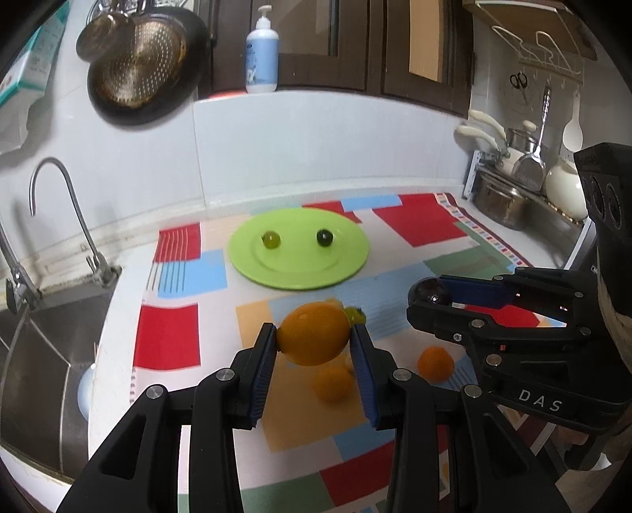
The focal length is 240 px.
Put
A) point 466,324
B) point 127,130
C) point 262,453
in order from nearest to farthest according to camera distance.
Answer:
point 466,324 → point 262,453 → point 127,130

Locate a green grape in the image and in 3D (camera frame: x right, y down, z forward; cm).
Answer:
(271, 240), at (-6.3, -4.3, 36.9)

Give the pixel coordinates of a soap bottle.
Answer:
[262, 43]

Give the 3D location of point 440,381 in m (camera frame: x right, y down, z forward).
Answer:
(0.122, 0.110, 0.192)

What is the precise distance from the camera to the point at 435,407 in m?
0.060

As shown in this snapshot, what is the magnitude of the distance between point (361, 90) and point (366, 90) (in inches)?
0.56

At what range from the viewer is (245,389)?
73 mm

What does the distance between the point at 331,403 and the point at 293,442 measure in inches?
2.07

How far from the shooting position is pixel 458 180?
613mm

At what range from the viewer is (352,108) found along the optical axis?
1.312 ft

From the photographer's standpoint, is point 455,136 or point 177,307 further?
point 455,136

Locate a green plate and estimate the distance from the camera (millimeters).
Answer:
[340, 268], 332 millimeters

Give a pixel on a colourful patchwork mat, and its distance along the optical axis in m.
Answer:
(415,229), 0.453 m

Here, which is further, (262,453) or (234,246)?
(234,246)

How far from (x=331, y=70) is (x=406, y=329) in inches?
20.27

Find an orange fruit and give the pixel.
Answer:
(314,334)

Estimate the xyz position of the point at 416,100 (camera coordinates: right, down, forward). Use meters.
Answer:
(0.269, -0.437, 0.482)

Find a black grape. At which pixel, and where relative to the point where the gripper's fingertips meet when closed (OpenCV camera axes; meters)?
(325, 238), offset (0.019, -0.081, 0.247)

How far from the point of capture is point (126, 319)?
0.837 ft

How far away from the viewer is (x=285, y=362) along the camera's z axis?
9.20 inches

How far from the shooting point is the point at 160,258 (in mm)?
347

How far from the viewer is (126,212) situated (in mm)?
363

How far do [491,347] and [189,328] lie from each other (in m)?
0.290
